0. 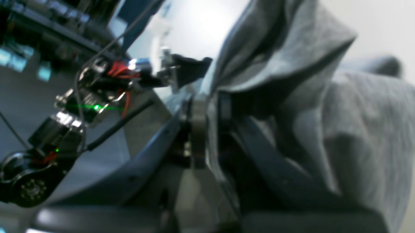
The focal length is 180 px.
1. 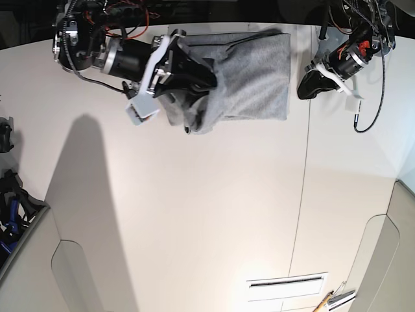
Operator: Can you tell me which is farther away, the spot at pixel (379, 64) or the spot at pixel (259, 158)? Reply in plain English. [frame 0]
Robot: The spot at pixel (379, 64) is farther.
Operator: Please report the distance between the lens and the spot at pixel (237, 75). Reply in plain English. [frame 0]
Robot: Somewhere near 10.4 cm.
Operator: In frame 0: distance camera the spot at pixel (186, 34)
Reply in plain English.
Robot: Maybe 47.8 cm.
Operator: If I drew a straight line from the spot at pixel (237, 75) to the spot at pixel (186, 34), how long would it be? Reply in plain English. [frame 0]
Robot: 43.1 cm
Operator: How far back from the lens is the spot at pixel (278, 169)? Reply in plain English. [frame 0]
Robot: The camera is 6.0 cm from the spot at pixel (278, 169).
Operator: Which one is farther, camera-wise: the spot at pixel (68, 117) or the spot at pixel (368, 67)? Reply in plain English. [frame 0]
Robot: The spot at pixel (68, 117) is farther.
